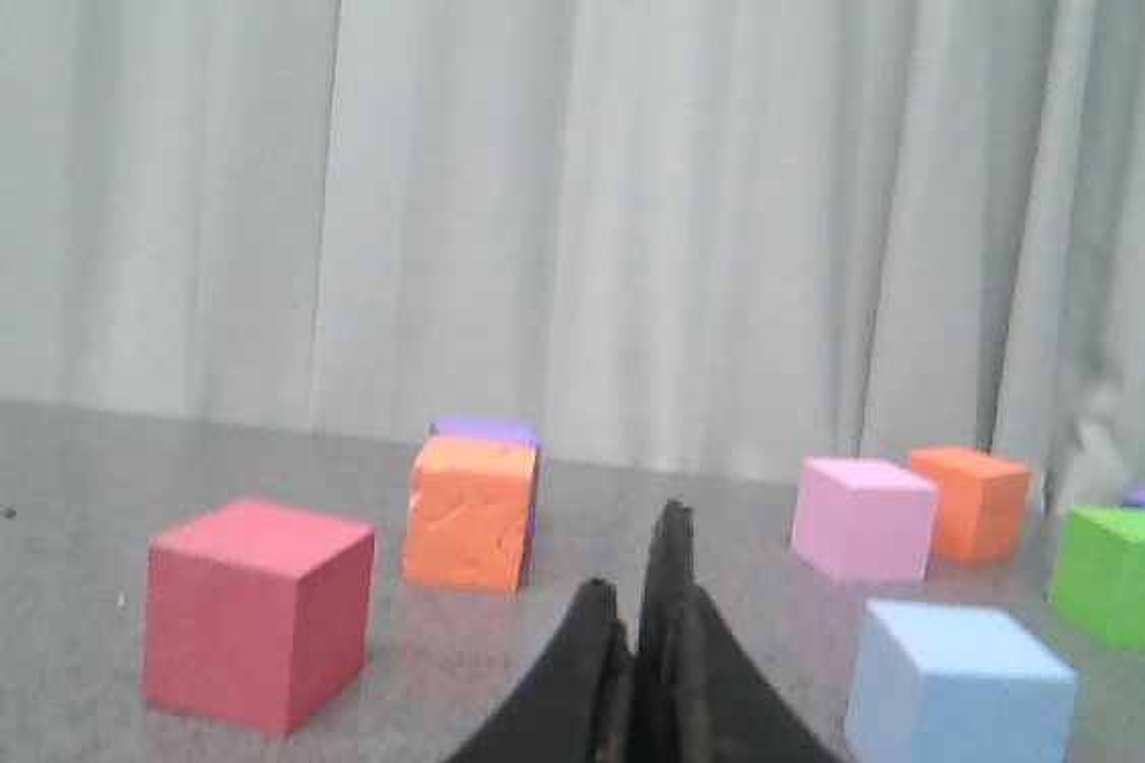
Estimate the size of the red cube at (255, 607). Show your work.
Physical span ≈ 8.9 cm
Endpoints: (243, 726), (266, 503)
Apparent span = √((266 − 243)² + (726 − 503)²) = 224 px
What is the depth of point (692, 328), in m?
0.80
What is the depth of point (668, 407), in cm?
80.8
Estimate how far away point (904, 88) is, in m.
0.77
